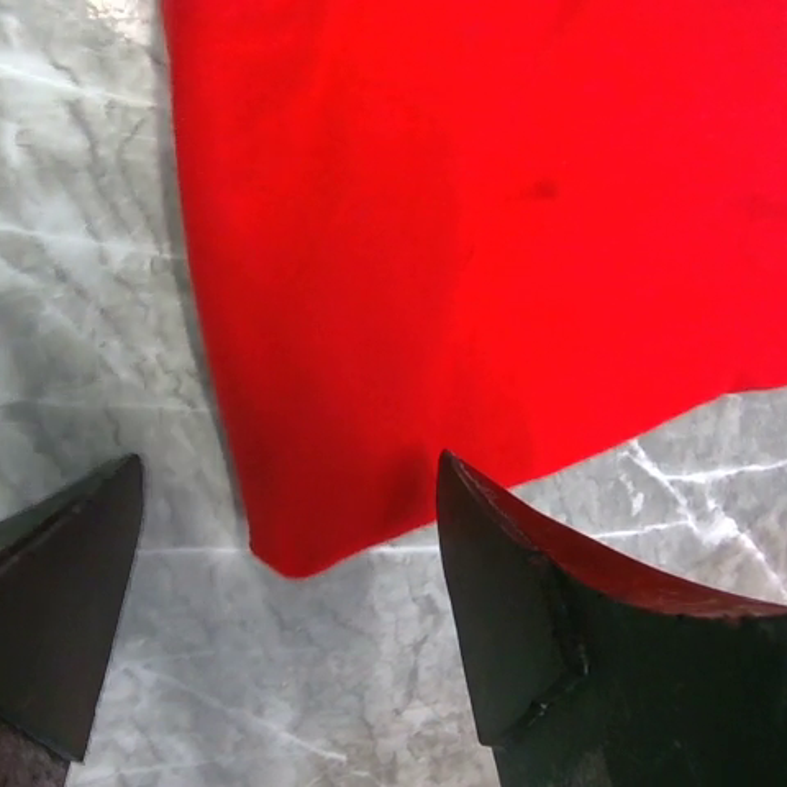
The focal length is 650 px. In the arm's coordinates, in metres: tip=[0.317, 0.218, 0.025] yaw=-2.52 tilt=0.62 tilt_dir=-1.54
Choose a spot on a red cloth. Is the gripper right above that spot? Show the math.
Red cloth: pixel (504, 233)
Going straight down, the gripper lands at: (284, 469)
Offset right in the picture ≈ 0.060 m
Offset up in the picture ≈ 0.049 m
Picture right, in the arm's axes = (cos(yaw), sin(yaw)) = (cos(-2.52), sin(-2.52)) = (-0.813, -0.582)
Picture up, in the arm's axes = (-sin(yaw), cos(yaw)) = (0.582, -0.813)
Move = offset right × picture right + offset up × picture up = 0.060 × (-0.813, -0.582) + 0.049 × (0.582, -0.813) = (-0.020, -0.075) m
Goal = tip + move = (0.317, 0.218) + (-0.020, -0.075) = (0.297, 0.143) m
Length of the move = √((-0.020)² + (-0.075)²) = 0.078 m
Lined up (within 0.02 m)? 0.078 ≥ 0.02, so no
